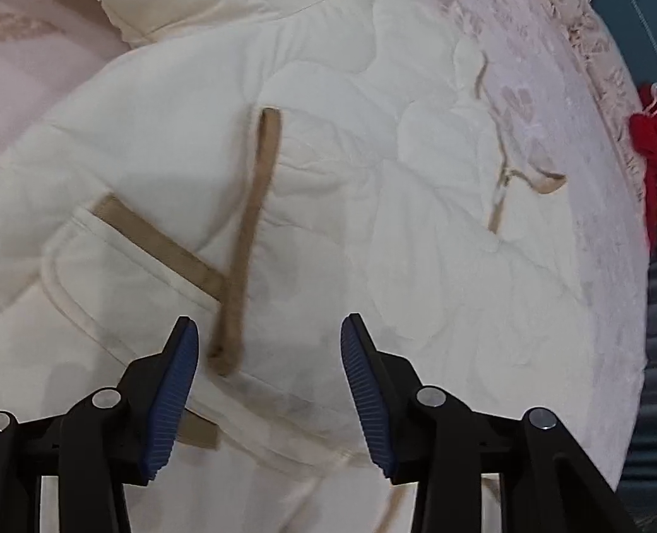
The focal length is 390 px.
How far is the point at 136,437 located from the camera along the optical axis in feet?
0.22

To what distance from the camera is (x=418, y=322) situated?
228mm

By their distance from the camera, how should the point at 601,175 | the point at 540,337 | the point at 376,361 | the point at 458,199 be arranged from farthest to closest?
1. the point at 601,175
2. the point at 540,337
3. the point at 458,199
4. the point at 376,361

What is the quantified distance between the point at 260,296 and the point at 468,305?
16.5cm

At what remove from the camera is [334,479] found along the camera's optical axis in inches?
6.86

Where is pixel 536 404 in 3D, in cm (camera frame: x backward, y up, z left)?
(-31.1, -13.2, -19.8)

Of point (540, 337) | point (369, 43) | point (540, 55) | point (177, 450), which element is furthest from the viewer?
point (540, 55)

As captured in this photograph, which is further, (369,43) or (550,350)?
(550,350)

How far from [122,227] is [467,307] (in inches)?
8.84

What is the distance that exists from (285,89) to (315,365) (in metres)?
0.14

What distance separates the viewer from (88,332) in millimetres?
115

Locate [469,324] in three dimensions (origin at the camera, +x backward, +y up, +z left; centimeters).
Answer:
(-26.4, -4.3, -10.1)

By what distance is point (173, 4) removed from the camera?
0.457 feet

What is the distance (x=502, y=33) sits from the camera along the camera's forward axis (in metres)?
0.48

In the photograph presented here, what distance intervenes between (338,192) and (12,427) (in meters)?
0.17

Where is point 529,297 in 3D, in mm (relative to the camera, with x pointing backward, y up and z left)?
(-323, -32, -184)

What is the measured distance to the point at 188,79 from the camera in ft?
0.48

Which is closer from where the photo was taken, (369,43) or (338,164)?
(338,164)

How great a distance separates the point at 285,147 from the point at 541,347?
0.30m

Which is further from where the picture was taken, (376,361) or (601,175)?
(601,175)

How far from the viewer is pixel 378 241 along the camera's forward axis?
21.3cm

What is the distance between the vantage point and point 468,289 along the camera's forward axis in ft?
0.88

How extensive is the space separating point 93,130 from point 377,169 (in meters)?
0.15
